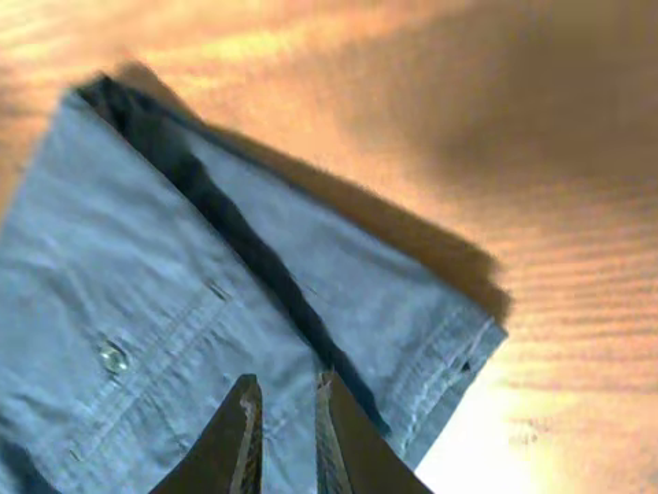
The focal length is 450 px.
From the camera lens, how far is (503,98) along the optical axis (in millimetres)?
195

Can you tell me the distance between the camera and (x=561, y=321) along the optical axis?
0.195m

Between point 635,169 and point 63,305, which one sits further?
point 63,305

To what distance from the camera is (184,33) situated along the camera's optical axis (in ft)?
0.750

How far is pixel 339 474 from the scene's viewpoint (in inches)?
2.42

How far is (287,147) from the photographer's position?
0.716ft

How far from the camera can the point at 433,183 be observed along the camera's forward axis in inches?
8.01

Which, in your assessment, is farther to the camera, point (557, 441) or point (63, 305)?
point (63, 305)

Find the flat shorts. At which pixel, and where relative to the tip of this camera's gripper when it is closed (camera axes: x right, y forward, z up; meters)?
(125, 314), offset (-0.104, 0.143, -0.003)

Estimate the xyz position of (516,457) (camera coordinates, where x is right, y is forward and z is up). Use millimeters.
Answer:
(80, 201, -91)

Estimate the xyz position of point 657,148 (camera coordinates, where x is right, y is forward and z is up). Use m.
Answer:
(0.126, 0.184, 0.038)

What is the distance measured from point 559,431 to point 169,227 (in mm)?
202

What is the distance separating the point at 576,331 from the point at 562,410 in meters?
0.034

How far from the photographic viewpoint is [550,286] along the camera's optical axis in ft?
0.640

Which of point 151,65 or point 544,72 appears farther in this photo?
point 151,65

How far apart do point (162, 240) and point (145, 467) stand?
0.414ft

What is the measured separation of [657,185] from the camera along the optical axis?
0.606 feet

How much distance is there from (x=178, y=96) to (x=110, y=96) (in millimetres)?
43
